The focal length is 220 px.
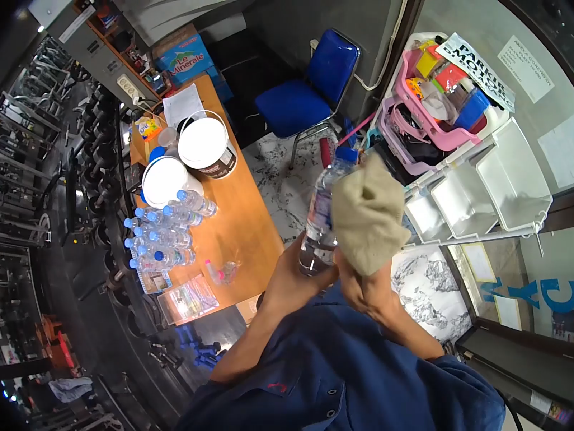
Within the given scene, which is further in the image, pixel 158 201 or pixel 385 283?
pixel 158 201

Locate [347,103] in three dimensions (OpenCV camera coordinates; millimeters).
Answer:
(449, -845, 1473)

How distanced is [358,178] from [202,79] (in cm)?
127.3

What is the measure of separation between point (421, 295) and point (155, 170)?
198.4 centimetres

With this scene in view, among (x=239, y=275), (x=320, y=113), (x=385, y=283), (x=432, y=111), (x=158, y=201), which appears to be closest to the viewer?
(x=385, y=283)

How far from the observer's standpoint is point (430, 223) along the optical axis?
1.175 metres

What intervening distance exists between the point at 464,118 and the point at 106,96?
1.987 metres

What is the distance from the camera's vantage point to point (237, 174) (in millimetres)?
914

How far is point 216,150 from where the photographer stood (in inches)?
29.40

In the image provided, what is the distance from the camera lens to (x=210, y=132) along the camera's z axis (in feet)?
2.427

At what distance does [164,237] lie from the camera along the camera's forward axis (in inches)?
28.72

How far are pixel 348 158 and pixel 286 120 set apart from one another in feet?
3.819

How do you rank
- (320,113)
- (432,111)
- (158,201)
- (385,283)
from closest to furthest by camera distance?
(385,283), (432,111), (158,201), (320,113)

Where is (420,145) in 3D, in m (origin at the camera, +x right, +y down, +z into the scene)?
(0.606, -0.322, 0.844)

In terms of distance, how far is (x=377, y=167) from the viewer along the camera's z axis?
0.230 metres

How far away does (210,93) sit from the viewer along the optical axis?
1.046 metres

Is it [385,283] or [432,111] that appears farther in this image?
[432,111]

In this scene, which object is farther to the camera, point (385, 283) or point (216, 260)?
point (216, 260)

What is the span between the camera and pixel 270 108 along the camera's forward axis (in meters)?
1.291

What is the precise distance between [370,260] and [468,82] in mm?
607

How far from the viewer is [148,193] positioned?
2.381 ft

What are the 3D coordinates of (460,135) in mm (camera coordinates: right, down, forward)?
(534, -250, 495)

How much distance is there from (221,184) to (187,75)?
4.061 ft
